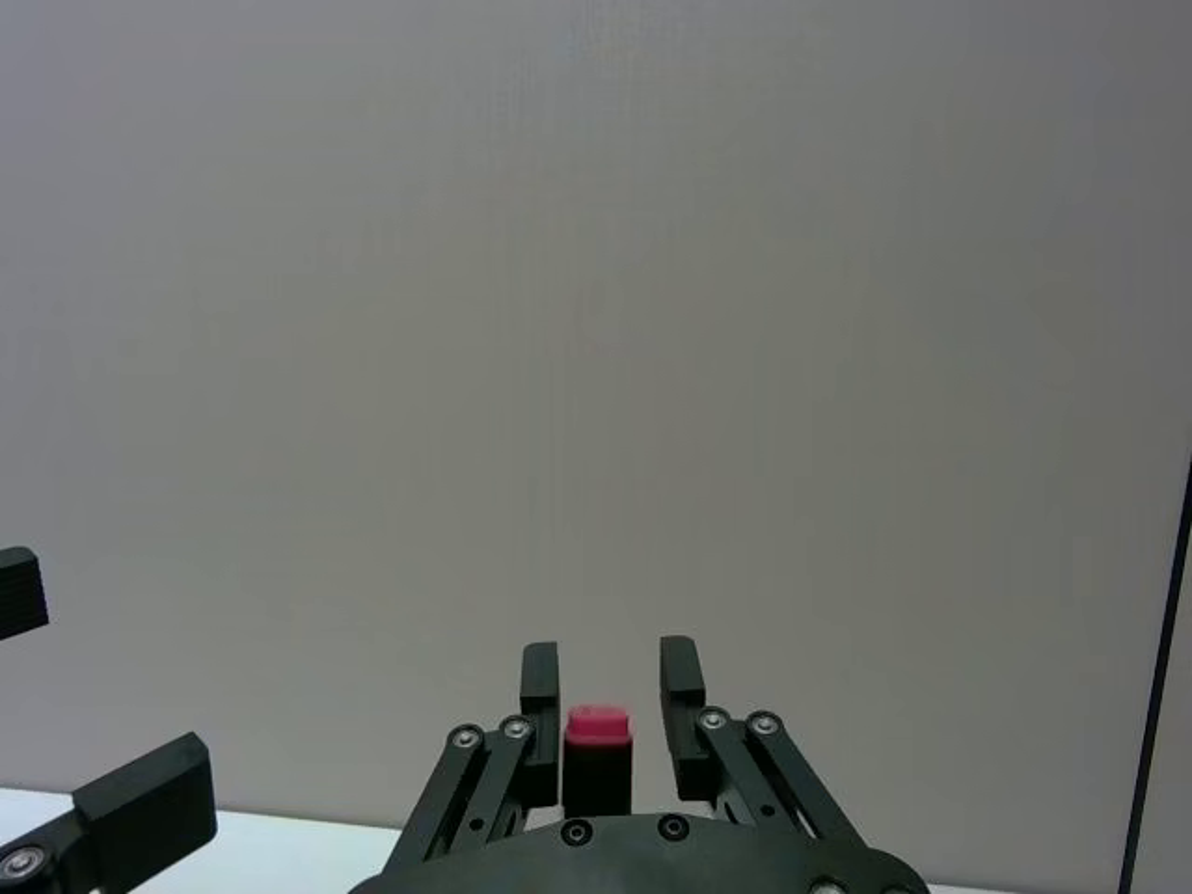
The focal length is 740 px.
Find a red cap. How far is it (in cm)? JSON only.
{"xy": [593, 725], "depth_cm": 14.2}
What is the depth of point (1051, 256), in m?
0.258
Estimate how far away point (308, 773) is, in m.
0.362
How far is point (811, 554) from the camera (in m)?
0.299
